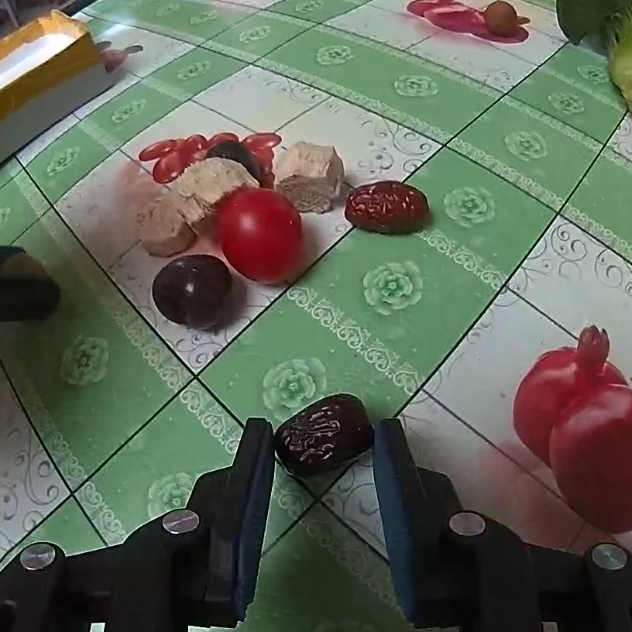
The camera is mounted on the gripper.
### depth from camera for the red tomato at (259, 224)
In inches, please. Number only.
6.0

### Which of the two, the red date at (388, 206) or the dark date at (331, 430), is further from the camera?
red date

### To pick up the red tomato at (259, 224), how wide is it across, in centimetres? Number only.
2.9

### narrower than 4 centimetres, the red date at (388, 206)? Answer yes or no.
Yes

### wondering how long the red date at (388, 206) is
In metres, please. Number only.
0.030

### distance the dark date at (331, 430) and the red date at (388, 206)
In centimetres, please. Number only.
8.3

